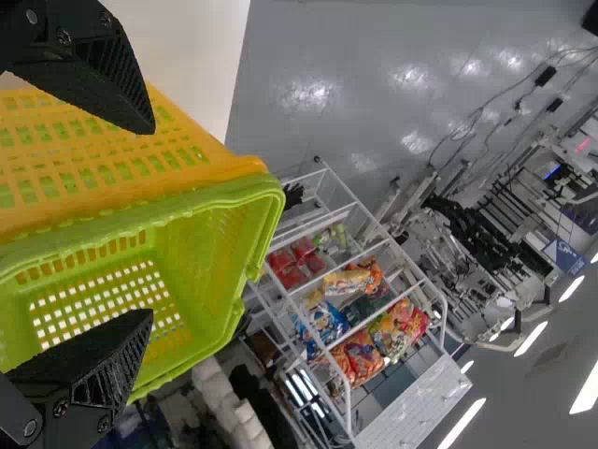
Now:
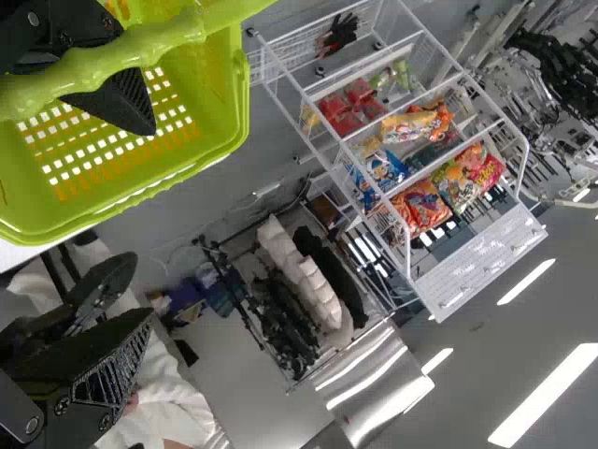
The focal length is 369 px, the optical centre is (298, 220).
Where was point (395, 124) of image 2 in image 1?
[335, 280]
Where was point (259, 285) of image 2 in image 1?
[189, 436]
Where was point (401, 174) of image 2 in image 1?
[340, 324]
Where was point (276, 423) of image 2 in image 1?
out of view
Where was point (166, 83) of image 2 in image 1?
[166, 294]
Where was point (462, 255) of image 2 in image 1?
[400, 406]
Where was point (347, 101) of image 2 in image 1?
[293, 256]
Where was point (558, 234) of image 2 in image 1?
[485, 371]
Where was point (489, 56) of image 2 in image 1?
[409, 214]
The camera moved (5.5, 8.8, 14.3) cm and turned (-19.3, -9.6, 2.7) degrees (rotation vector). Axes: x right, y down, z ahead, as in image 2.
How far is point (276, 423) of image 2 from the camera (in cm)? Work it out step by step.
Same point in image 1: out of view, so can't triangulate
Depth ~ 433.7 cm
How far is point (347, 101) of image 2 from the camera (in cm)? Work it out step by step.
Same point in image 1: (293, 256)
Lens distortion: small
Corrected for the turn = (293, 256) rotated by (19.3, 9.6, -2.7) degrees = (355, 128)
Disparity in y = 128 - 101 = 27 px
Pixels from centre = 128 - 220 = -92 px
Depth = (focal length * move down - pixels from centre * move ahead) / disparity = (369 * 8.8 - (-92) * 14.3) / 27 = (3247.2 - (-1315.6)) / 27 = 4562.8 / 27 = 169.0 cm
